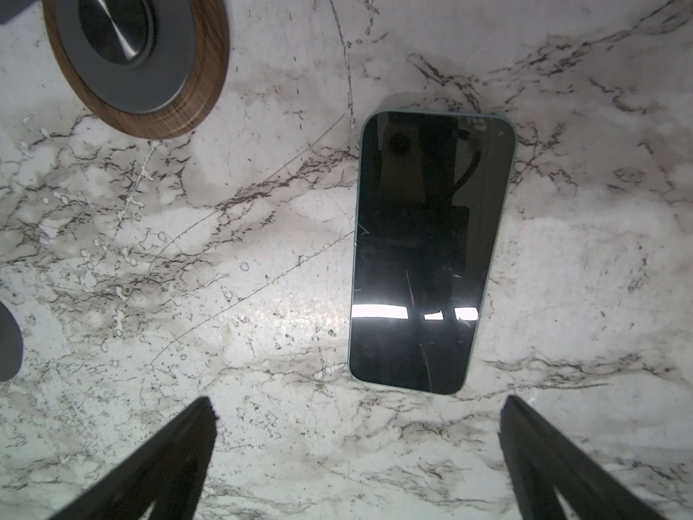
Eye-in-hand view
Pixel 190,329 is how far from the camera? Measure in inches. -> Looks like 8 inches.
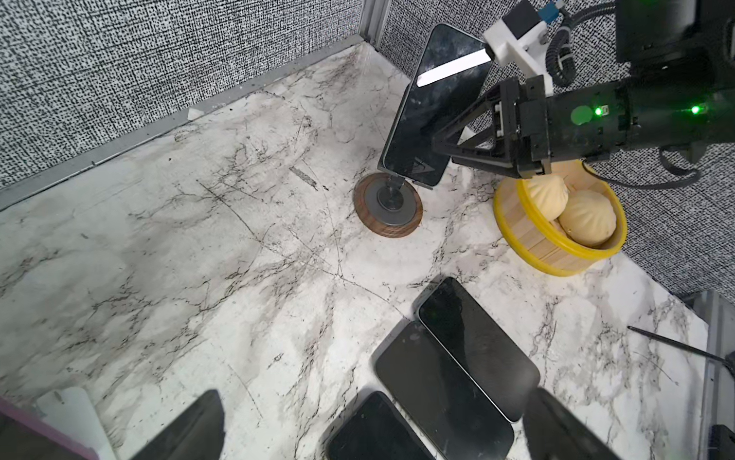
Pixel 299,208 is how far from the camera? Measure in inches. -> Looks like 16 inches.
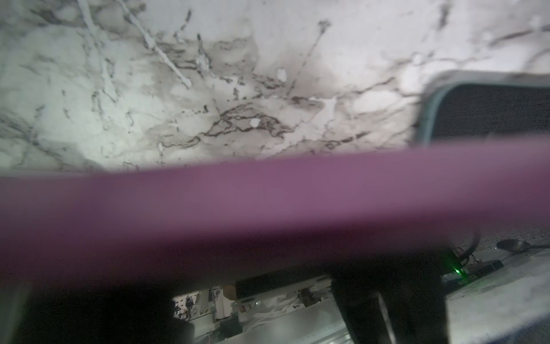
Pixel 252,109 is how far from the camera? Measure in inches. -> Looks like 4 inches.
